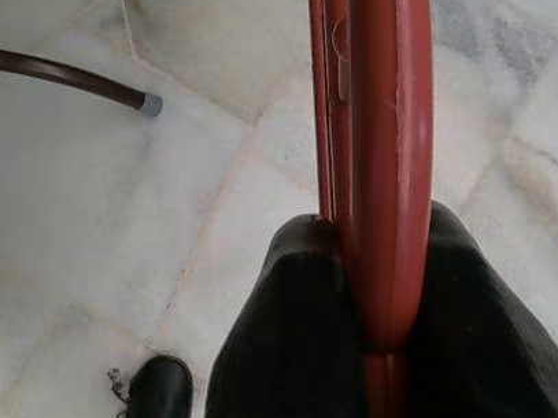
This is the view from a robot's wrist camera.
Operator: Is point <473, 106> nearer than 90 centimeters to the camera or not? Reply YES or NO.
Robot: YES
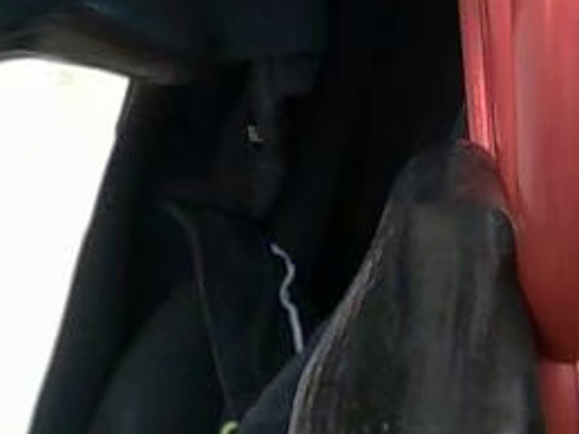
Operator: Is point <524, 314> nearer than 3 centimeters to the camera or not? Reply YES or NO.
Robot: NO
